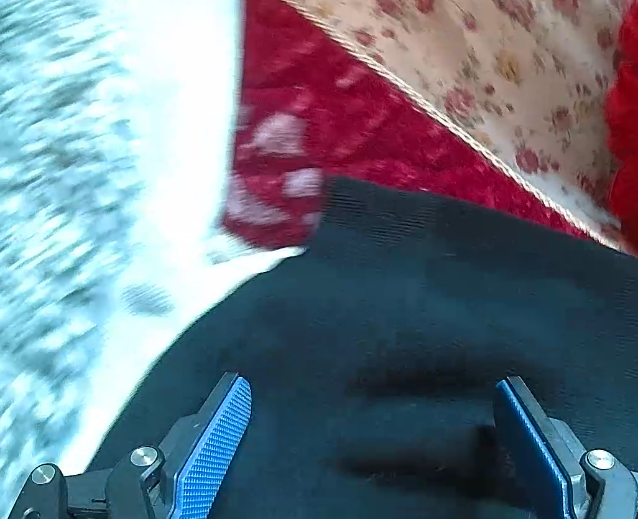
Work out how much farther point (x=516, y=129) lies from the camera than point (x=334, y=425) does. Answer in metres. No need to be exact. That's about 0.16 meters.
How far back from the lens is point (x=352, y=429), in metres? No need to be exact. The depth is 0.12 meters.
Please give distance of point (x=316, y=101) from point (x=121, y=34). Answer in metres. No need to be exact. The distance is about 0.11 meters.
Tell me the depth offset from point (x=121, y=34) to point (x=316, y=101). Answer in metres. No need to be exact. My estimate is 0.08 meters.
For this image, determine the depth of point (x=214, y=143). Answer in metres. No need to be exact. The camera is 0.16 meters from point (x=214, y=143).
